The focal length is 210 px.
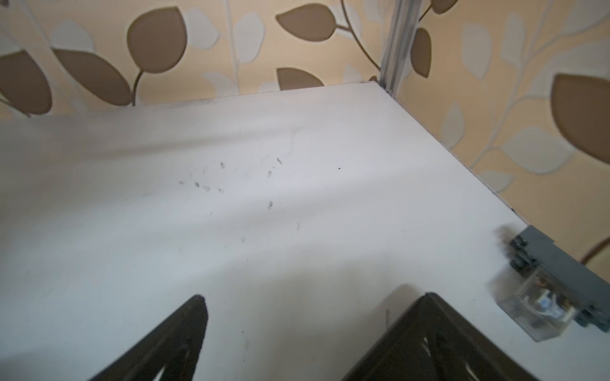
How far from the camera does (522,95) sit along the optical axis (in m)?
0.234

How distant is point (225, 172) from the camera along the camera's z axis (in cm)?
26.4

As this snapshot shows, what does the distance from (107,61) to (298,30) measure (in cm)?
31.7

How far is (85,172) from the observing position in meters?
0.263

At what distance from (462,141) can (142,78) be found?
0.523 meters

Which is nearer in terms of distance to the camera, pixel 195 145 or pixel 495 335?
pixel 495 335

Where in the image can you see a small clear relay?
(544, 297)

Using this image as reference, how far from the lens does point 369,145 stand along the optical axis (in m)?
0.312

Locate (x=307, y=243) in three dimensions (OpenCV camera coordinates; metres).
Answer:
(-0.002, 0.050, 0.200)

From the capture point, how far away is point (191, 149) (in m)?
0.296

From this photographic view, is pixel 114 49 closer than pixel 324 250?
No

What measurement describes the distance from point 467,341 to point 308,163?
0.756 feet

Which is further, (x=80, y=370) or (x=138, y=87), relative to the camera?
(x=138, y=87)

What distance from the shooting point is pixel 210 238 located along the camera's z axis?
202mm

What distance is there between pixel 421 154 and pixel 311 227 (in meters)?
0.202

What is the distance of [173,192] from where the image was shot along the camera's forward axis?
0.785 ft

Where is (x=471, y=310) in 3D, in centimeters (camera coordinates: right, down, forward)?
(12.3, 8.8, 16.2)

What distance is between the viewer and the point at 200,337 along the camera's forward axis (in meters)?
0.092
